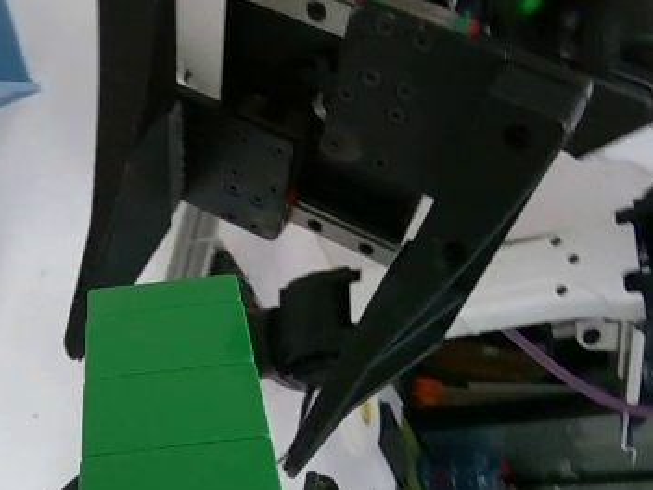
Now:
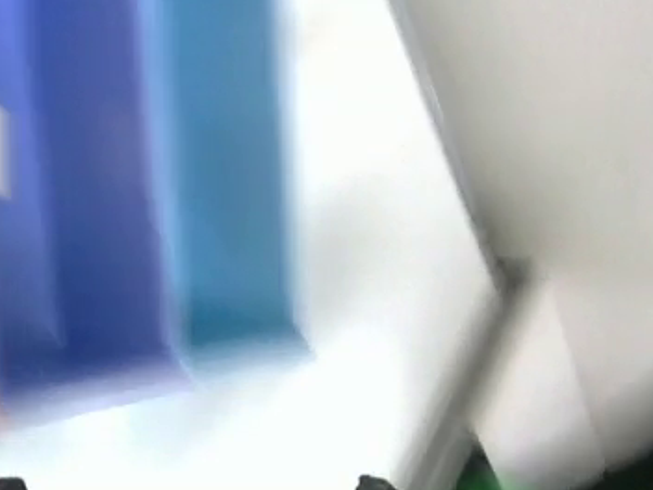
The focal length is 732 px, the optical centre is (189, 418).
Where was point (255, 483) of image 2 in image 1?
[53, 279]
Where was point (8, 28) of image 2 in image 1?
out of view
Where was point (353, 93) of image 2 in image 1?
out of view
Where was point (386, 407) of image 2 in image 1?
hidden
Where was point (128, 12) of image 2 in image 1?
out of view
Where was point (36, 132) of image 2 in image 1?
out of view
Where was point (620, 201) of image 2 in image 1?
hidden
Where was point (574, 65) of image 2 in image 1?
out of view
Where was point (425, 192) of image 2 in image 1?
hidden
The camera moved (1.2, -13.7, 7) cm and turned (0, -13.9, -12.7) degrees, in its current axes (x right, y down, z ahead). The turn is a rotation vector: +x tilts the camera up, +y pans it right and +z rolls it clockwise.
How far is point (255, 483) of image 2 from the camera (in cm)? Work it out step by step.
In image 1: (53, 279)
Lens distortion: small
Corrected for the turn = (53, 279) rotated by (0, 13.9, 12.7) degrees = (264, 274)
Disparity in y = 274 − 483 = -209 px
Pixels from centre = 274 − 418 = -144 px
Depth = (focal length × move down − pixels from centre × move ahead) ÷ disparity = (732 × (-13.7) − (-144) × 7) ÷ (-209) = (-10028.4 − (-1008)) ÷ (-209) = -9020.4 ÷ (-209) = 43.2 cm
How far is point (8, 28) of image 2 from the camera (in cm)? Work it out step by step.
In image 1: out of view, so can't triangulate
Depth by eye ≈ 29.3 cm
